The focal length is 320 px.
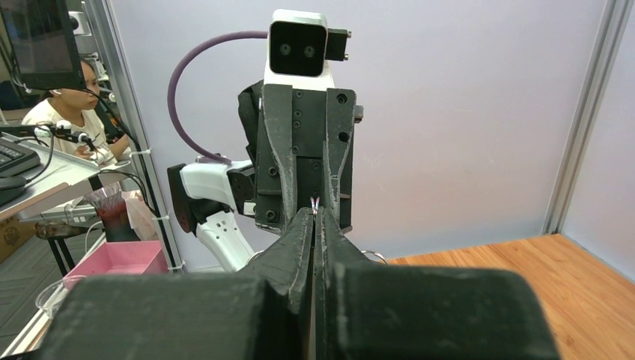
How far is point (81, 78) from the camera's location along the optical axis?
44.9 cm

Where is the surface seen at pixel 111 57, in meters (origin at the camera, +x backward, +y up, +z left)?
(-0.581, 0.220, 0.370)

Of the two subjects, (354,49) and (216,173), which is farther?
(354,49)

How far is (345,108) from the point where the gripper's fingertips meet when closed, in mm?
101

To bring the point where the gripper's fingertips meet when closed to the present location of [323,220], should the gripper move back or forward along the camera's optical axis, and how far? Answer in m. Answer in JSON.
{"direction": "back", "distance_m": 0.024}

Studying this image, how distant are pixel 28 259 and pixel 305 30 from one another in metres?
2.998

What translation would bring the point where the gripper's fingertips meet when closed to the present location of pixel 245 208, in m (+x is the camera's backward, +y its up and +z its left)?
(-0.218, -0.017, 0.073)

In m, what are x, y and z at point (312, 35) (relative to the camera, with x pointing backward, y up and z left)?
(-0.232, 0.103, 0.001)

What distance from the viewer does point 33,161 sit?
469 millimetres

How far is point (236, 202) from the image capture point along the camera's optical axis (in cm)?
39.3

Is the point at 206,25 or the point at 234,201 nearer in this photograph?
the point at 234,201

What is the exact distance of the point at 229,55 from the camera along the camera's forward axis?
624 mm

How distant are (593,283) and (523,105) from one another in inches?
16.54

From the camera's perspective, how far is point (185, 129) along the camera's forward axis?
67.0 cm

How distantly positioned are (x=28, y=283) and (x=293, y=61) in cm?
268.6

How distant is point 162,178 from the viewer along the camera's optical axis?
0.698m

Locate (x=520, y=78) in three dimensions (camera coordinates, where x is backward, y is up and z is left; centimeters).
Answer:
(-72.1, 22.6, -46.6)

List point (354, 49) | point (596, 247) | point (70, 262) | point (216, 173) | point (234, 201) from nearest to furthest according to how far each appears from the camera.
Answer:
1. point (234, 201)
2. point (216, 173)
3. point (354, 49)
4. point (596, 247)
5. point (70, 262)

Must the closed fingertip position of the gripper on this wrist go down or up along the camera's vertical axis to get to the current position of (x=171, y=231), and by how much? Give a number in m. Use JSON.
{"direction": "down", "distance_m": 0.105}

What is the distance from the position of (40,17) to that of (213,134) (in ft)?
1.053

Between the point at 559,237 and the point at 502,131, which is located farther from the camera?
the point at 559,237

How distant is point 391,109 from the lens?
0.710 meters

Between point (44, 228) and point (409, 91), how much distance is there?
5.002 ft

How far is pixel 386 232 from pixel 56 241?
1.569 meters

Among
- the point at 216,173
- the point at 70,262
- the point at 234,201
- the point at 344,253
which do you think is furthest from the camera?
the point at 70,262

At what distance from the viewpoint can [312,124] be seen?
0.743ft

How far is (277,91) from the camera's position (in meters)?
0.220
